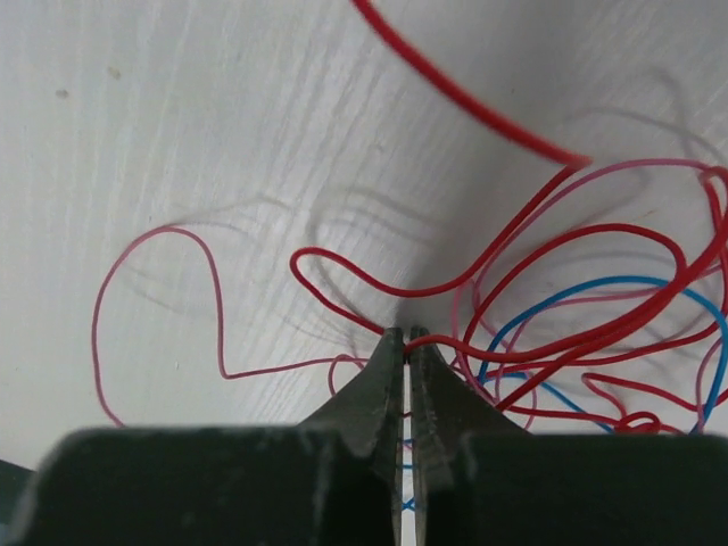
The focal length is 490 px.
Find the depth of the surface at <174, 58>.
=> 4.3 inches
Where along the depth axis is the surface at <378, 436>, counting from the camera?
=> 2.8 inches
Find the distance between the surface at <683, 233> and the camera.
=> 4.2 inches
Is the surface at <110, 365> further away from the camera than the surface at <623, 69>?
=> Yep
